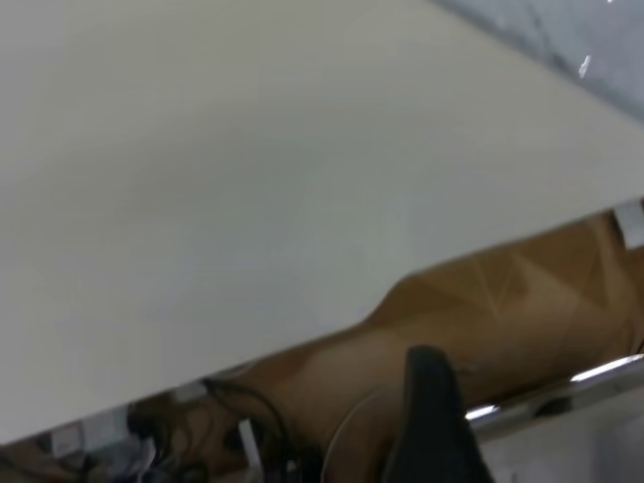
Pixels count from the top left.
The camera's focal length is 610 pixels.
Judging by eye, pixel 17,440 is 43.6 centimeters from the camera.
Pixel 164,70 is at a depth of 49.6 centimeters.
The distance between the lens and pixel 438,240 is 47.7 centimeters.
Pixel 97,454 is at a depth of 137.5 centimeters.
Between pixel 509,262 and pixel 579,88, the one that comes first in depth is pixel 579,88.
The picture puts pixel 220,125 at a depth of 48.9 centimeters.
